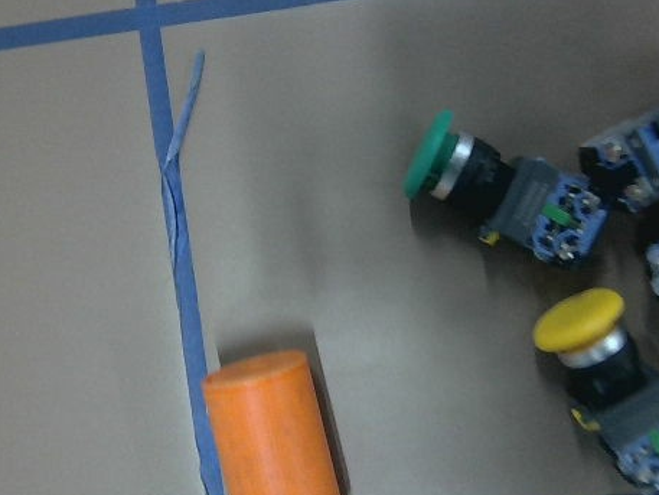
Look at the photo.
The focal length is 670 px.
1. Tell me the distance between the camera and point (71, 171).
a. 446 mm
b. 304 mm
b
2. Tell me the distance between the camera and the loose orange cylinder near (274, 462).
a. 2308 mm
b. 266 mm
c. 1124 mm
d. 547 mm
b
3. Tell me the distance between the camera and point (538, 387).
a. 457 mm
b. 278 mm
b
4. Tell me the distance between the camera and point (276, 108).
a. 35 mm
b. 70 mm
c. 283 mm
d. 141 mm
c
5. Tell me the distance between the camera and point (382, 211).
a. 108 mm
b. 281 mm
c. 67 mm
d. 174 mm
b
6. Tell me the distance between the camera and point (261, 75).
a. 545 mm
b. 1049 mm
c. 147 mm
d. 283 mm
d
7. I want to know how far point (366, 75) is from the camera.
a. 133 mm
b. 278 mm
b
